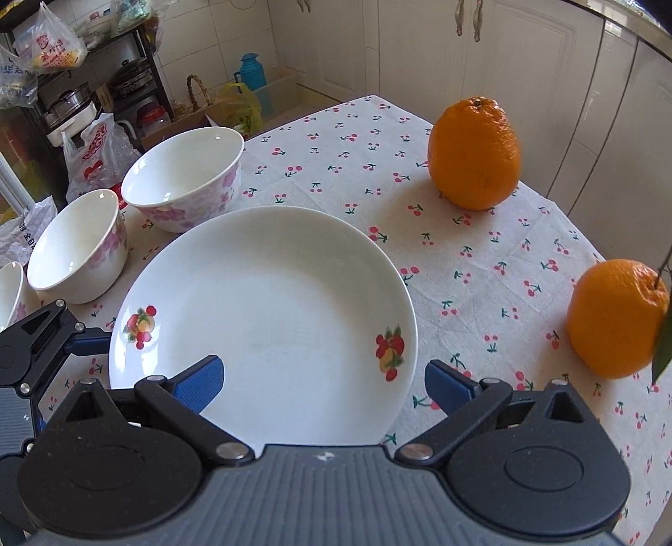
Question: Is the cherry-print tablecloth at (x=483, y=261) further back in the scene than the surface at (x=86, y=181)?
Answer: No.

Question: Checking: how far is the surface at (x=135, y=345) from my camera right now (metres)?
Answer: Roughly 0.171 metres.

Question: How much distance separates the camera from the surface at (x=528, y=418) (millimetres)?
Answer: Roughly 62 millimetres.

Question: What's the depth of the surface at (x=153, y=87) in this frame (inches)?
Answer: Roughly 39.4 inches.

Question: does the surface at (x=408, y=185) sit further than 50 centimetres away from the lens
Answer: No.

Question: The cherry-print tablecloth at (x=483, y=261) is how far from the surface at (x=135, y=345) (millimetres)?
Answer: Roughly 250 millimetres.

